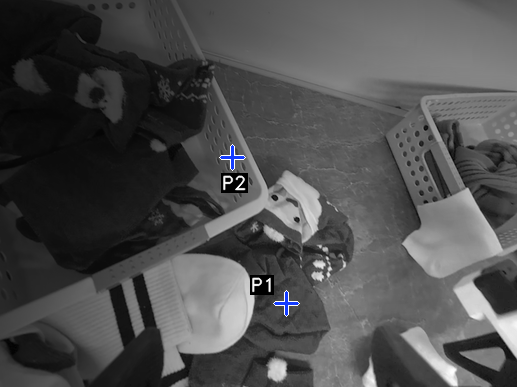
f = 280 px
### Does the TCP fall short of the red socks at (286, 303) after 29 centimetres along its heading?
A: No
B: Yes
A

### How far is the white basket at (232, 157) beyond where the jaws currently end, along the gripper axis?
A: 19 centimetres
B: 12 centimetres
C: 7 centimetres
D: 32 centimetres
A

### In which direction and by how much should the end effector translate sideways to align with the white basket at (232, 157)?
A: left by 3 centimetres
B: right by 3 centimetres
A

